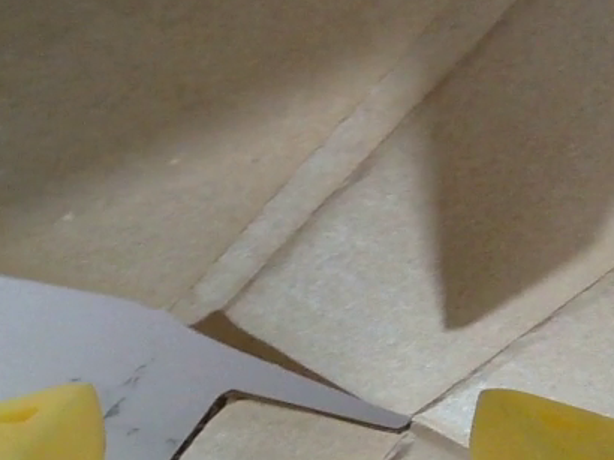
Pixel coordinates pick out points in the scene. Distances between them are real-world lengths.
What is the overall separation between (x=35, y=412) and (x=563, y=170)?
86 mm

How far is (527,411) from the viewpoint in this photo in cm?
8.2

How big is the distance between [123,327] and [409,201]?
74 millimetres

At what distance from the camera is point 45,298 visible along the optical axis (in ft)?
0.41

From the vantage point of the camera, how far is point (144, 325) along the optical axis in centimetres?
13.3

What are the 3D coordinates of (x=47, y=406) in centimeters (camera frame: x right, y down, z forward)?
(-3.6, 2.5, 8.0)

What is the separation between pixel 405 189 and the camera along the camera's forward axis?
9.1cm

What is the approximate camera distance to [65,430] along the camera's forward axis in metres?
0.08

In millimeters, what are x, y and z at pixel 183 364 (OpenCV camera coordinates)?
(-29, 32, 136)

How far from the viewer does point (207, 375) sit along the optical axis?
13.8 cm

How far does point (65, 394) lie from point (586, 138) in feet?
0.28

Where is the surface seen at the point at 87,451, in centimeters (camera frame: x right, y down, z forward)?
(-3.4, 3.4, 8.8)

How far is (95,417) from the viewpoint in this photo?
0.298ft

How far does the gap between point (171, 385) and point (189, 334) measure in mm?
12

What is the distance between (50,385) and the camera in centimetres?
12.2

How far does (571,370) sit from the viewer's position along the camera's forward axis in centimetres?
11.5
